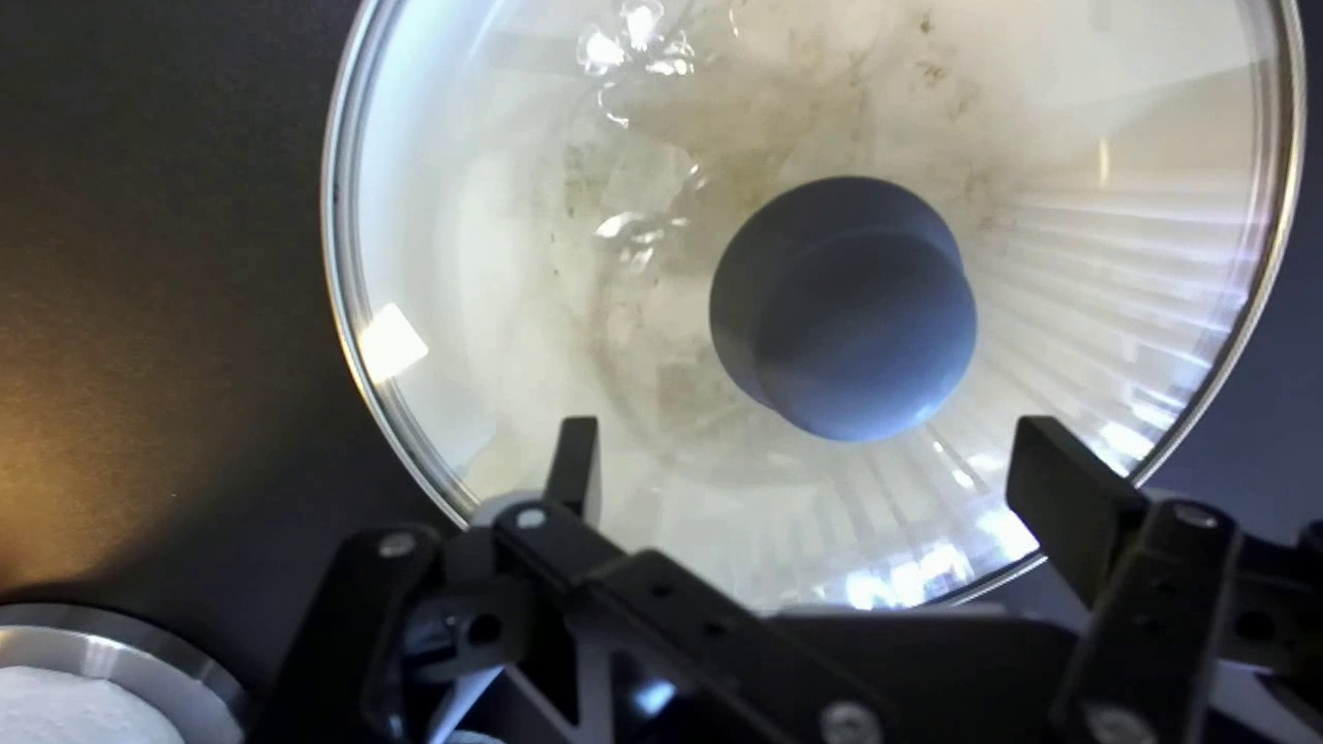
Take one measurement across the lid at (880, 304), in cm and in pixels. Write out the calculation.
Physical size ≈ 26.7 cm
Edges: (335, 304), (1262, 304)
Apparent size = 1262 − 335 = 927 px
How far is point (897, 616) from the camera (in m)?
0.10
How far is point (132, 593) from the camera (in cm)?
33.3
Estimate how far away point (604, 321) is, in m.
0.29
